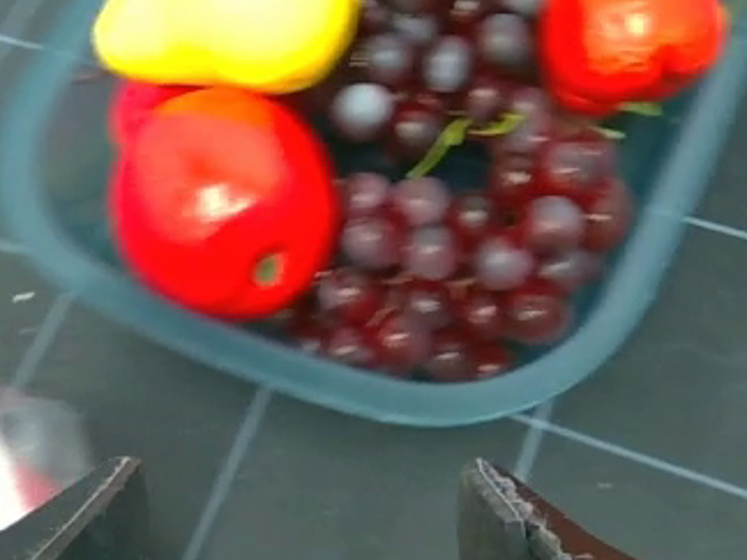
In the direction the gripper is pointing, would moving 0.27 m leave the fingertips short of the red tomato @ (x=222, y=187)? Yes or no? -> no
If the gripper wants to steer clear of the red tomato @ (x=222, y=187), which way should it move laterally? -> right
